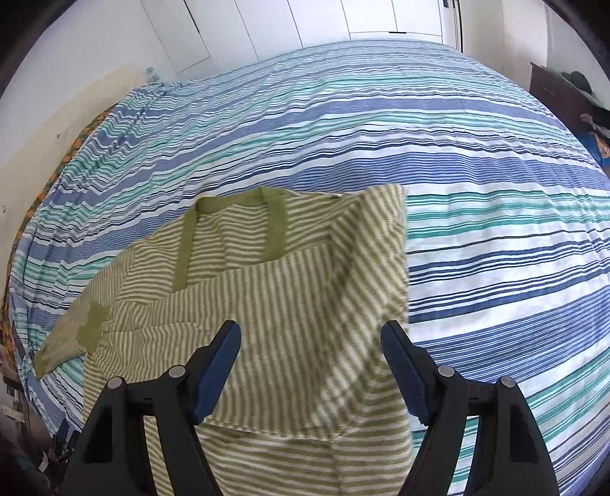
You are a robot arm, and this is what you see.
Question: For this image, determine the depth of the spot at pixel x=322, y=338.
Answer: About 17.1 centimeters.

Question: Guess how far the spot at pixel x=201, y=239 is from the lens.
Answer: About 26.4 centimeters.

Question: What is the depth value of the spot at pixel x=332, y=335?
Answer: About 16.8 centimeters.

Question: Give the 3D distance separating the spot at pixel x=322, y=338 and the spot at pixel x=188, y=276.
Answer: About 16.7 centimeters.

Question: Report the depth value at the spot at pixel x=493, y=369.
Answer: About 11.8 centimeters.

